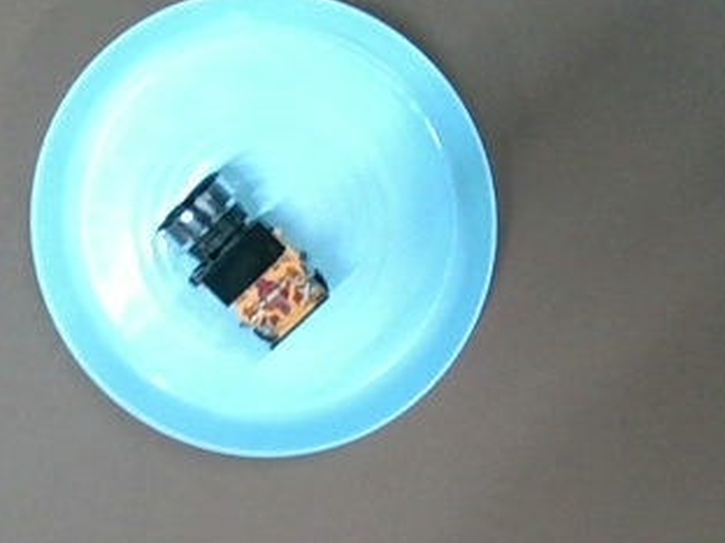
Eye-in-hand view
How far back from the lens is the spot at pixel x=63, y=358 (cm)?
roughly 38.3 centimeters
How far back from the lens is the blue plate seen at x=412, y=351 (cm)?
roughly 37.7 centimeters
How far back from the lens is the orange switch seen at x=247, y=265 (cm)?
roughly 34.5 centimeters
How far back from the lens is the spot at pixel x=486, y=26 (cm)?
roughly 36.8 centimeters
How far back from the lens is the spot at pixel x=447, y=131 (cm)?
roughly 36.4 centimeters
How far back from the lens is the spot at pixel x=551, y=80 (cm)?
roughly 37.2 centimeters
